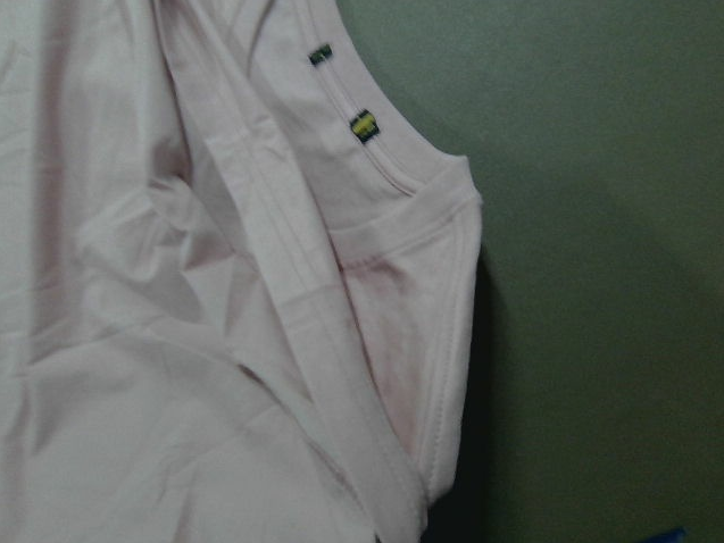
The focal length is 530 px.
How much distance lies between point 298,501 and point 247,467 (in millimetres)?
34

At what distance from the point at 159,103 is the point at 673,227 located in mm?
276

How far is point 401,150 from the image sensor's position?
0.266 metres

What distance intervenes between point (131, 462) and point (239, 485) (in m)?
0.071

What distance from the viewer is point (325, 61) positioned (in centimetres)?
28.0

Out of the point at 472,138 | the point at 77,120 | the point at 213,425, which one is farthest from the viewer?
the point at 77,120

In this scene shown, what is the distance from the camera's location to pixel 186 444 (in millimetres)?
286

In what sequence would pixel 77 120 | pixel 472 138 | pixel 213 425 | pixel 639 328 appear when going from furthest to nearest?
pixel 77 120, pixel 213 425, pixel 472 138, pixel 639 328

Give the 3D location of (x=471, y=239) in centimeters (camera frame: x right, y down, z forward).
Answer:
(5.1, -1.5, 24.7)

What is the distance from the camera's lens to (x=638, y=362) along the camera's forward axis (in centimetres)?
23.6

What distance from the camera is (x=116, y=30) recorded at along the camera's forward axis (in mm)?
315

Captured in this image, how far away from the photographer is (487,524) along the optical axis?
0.251 meters

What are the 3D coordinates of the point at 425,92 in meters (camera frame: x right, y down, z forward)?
(0.032, -0.090, 0.265)

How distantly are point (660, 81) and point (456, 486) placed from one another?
212 millimetres

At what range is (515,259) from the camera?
251mm

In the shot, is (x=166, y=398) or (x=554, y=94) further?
(x=166, y=398)

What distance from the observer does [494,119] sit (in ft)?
0.838

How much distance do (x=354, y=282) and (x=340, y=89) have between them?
10.3 centimetres

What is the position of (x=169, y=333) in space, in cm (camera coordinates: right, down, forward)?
(-10.7, 3.5, 29.3)

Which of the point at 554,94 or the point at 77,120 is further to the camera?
the point at 77,120

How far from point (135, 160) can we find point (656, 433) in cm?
30.3

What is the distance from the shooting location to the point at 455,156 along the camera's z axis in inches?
10.22
